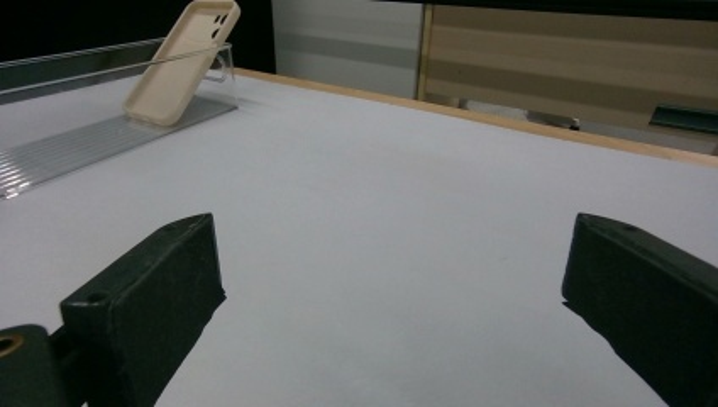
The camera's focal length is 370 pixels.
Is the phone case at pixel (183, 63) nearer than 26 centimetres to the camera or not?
No.
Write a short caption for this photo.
A beige phone case leans in a clear plastic holder on a white tabletop, with dark gripper jaws in the foreground.
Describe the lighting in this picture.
The lighting is dim and fairly even, leaving the white surface looking greyish.
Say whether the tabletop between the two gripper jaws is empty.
Yes, it's empty.
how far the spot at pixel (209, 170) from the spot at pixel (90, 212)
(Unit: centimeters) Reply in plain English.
roughly 9.1 centimetres
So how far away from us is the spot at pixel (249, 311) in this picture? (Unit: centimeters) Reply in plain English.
Close to 19.3 centimetres.
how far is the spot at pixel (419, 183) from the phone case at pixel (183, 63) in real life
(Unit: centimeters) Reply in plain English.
Around 28.1 centimetres, point to point.
